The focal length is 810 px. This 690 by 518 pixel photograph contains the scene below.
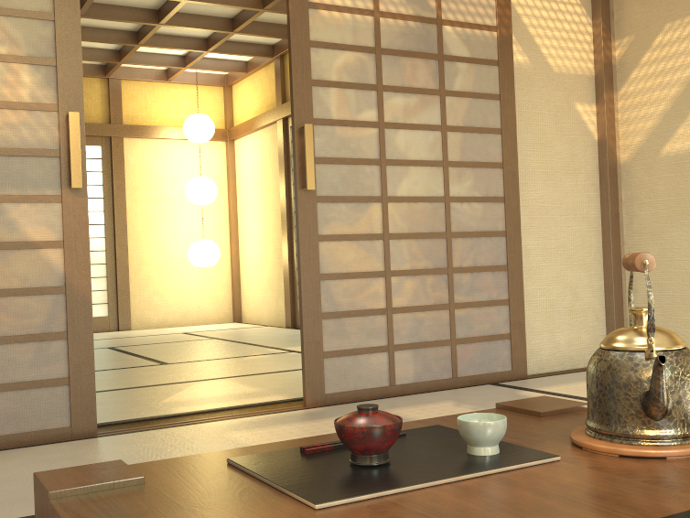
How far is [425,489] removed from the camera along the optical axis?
106 cm

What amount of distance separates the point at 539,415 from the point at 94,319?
8246 mm

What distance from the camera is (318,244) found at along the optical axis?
3.76 m

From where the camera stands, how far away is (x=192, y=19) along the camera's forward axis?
7.51 m

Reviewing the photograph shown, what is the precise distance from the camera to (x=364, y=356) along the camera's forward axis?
12.7 ft

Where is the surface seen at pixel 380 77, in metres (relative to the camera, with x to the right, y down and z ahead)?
(0.17, -0.88, 3.94)

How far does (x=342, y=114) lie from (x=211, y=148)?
6.27 meters

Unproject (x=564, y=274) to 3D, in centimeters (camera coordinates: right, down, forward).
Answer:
(125, 9, 464)

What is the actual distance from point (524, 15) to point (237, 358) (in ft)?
9.91

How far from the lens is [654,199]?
4.58m

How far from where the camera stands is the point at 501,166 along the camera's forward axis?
429 centimetres

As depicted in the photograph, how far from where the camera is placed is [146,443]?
9.94 feet

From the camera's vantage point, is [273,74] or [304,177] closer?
[304,177]

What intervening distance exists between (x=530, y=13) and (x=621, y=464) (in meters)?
3.86

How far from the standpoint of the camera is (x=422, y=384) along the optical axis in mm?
4004

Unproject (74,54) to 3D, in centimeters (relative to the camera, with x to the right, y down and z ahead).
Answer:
(-108, -82, 323)

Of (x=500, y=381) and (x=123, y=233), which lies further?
(x=123, y=233)

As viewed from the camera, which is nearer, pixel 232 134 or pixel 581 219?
pixel 581 219

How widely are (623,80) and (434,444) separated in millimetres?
3990

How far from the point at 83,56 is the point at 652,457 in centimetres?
827

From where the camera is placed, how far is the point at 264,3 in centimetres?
706

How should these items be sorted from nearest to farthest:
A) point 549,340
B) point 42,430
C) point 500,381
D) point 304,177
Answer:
point 42,430, point 304,177, point 500,381, point 549,340

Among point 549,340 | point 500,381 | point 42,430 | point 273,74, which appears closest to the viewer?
point 42,430
